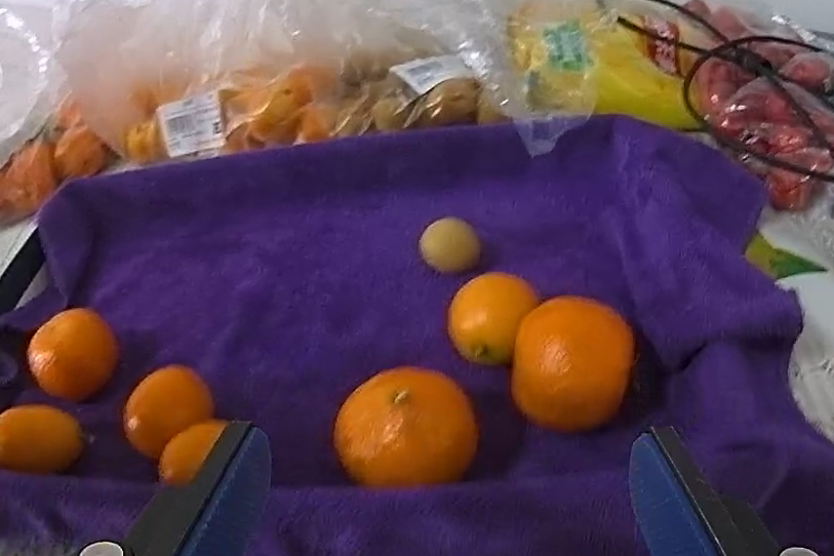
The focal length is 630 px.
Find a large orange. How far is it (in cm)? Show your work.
Position in the image: (489, 306)
Edge pixels: (467, 359), (508, 274)
Size in pixels = sqrt((508 - 467)^2 + (359 - 274)^2) = 94 px
True size ≈ 3.4 cm
Depth = focal length * true size / size in pixels = 630 * 3.4 / 94 = 22.8 cm
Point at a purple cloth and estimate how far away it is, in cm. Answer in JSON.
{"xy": [273, 273], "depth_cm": 29.0}
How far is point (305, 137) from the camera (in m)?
0.37
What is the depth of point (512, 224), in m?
0.30
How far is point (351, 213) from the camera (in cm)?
32.1
